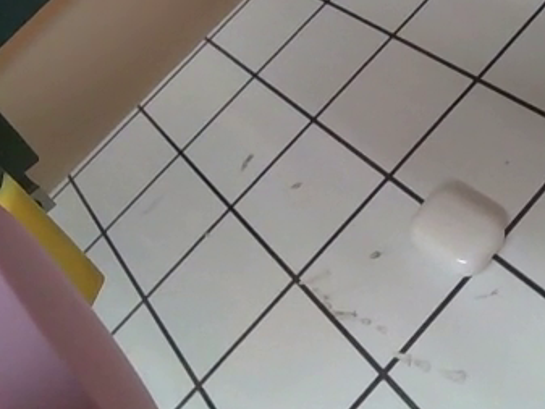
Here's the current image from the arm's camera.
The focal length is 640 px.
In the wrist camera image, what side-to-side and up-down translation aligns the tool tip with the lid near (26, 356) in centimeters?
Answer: 3.6 cm left, then 2.2 cm up
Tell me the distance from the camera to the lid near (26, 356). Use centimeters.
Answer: 6.6 cm
